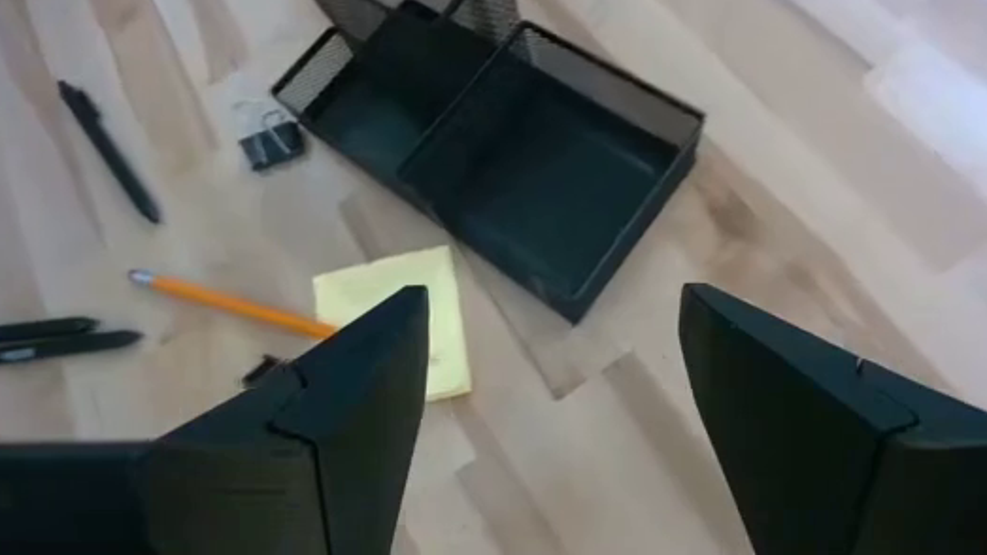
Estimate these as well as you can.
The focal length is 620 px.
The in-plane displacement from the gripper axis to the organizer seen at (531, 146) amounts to 1 millimeter right and 29 millimeters down.
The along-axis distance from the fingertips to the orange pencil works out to 208 millimeters.
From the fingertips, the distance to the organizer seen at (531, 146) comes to 232 millimeters.
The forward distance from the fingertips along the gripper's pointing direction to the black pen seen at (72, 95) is 312 millimeters.
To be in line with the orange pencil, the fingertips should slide 203 millimeters left.
